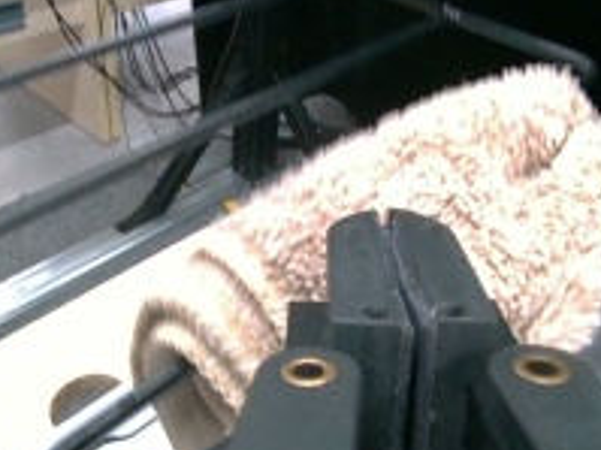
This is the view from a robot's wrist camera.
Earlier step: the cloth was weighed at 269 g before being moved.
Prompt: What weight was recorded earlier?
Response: 269 g

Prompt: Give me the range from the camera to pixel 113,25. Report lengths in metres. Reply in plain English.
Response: Roughly 1.496 m.

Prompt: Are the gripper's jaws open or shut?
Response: The gripper's jaws are shut.

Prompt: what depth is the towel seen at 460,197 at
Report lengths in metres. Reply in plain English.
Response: Estimated at 0.117 m.

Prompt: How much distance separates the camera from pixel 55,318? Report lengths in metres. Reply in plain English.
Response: 0.469 m or so.

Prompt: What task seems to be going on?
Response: The robot seems to be handling a fluffy towel draped over a rack.

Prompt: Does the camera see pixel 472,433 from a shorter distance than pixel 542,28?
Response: yes

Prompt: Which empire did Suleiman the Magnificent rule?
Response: The Ottoman Empire

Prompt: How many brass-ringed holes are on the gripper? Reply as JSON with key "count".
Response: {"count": 2}

